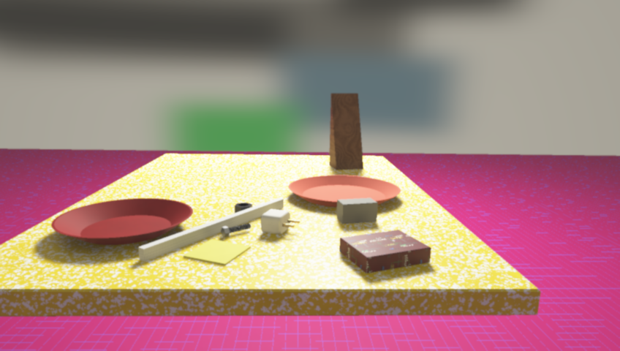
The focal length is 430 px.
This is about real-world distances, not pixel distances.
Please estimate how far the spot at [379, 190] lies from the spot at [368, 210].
18.9 centimeters
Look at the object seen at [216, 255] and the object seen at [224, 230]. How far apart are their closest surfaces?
1.8 centimeters
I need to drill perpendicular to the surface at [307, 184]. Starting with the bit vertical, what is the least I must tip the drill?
32°
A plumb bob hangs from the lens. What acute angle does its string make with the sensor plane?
12°
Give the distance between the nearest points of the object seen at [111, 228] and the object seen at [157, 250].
1.4 centimeters
